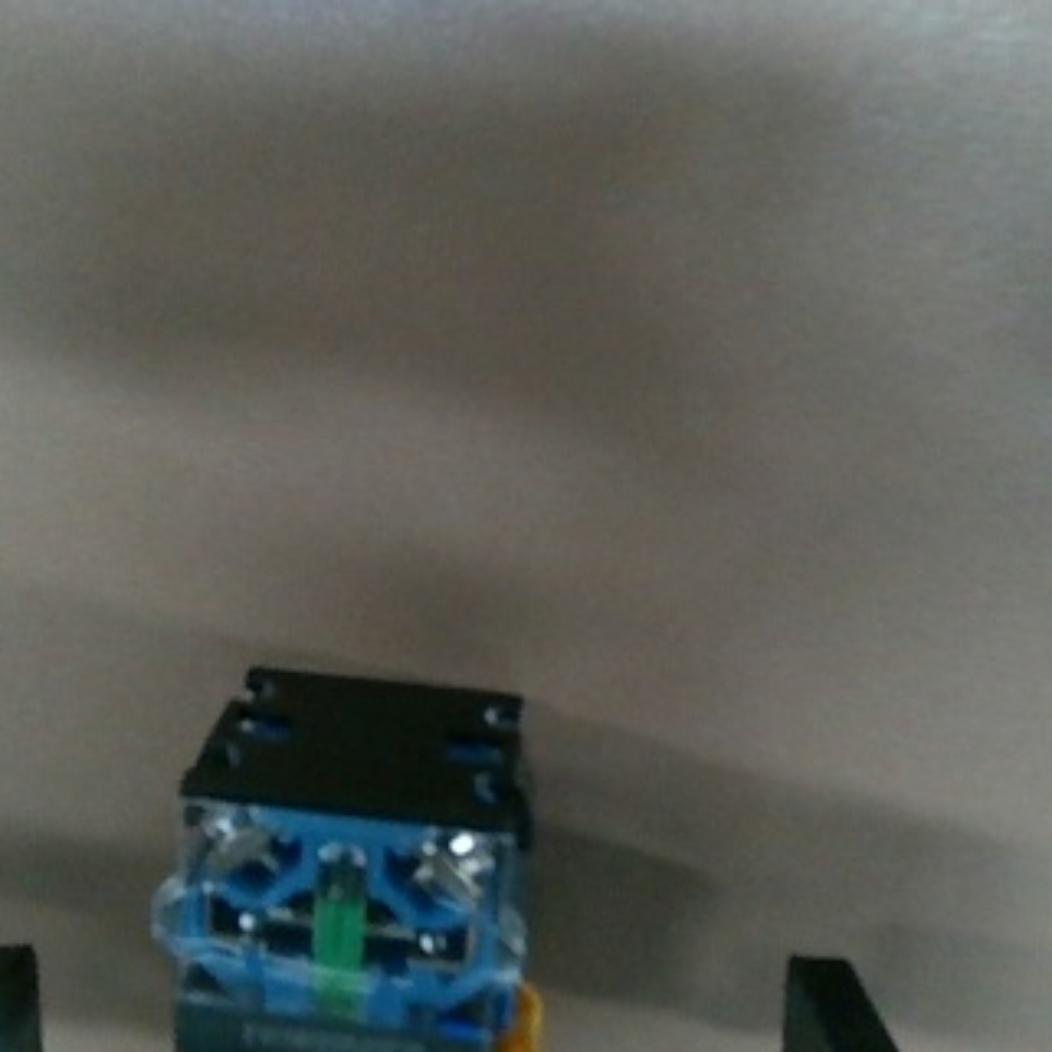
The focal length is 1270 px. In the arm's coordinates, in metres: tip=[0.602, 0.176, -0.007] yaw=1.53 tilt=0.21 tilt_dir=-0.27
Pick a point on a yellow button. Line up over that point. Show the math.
Yellow button: at (339, 965)
Spot straight below the gripper: (423, 984)
Offset right in the picture ≈ -0.004 m
Offset up in the picture ≈ 0.026 m
Picture right, in the arm's axes = (cos(yaw), sin(yaw)) = (cos(1.53), sin(1.53)) = (0.041, 0.999)
Picture up, in the arm's axes = (-sin(yaw), cos(yaw)) = (-0.999, 0.041)
Move = offset right × picture right + offset up × picture up = -0.004 × (0.041, 0.999) + 0.026 × (-0.999, 0.041) = (-0.026, -0.003) m
Target = tip + move = (0.602, 0.176) + (-0.026, -0.003) = (0.576, 0.173) m
Distance to move = √((-0.026)² + (-0.003)²) = 0.026 m
Lined up before moving (within 0.02 m)? 0.026 ≥ 0.02, so no
